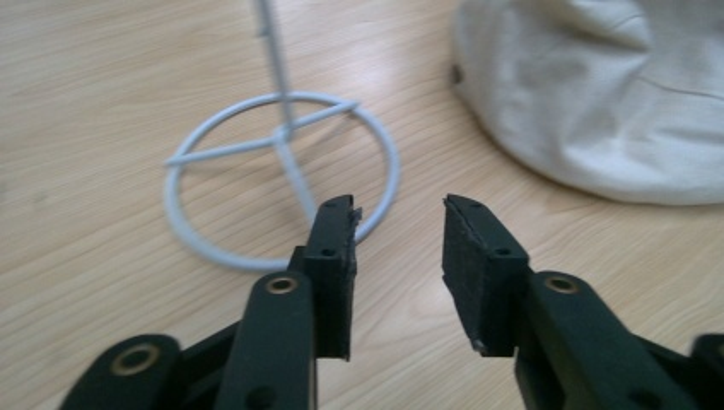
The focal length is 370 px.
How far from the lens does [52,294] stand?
0.180 metres

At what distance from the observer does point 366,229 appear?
0.195m

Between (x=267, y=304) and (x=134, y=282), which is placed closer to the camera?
(x=267, y=304)

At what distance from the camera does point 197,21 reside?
0.328m

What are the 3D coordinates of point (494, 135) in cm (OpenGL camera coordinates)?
(8.2, 4.3, -22.9)

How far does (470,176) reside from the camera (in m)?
0.221

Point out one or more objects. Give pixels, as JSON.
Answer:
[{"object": "base ring", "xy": [282, 180]}]

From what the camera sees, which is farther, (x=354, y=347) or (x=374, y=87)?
(x=374, y=87)

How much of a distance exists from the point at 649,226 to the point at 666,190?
0.021 metres

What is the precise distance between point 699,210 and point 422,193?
0.503 feet

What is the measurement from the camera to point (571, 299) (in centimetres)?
6.5

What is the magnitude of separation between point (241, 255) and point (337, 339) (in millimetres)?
126

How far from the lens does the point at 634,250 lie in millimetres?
191

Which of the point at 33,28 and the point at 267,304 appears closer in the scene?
the point at 267,304

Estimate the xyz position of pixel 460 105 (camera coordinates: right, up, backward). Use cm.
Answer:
(6.8, 7.0, -25.9)

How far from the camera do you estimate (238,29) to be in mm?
318

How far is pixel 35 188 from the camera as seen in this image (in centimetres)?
21.8

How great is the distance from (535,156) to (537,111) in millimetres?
25
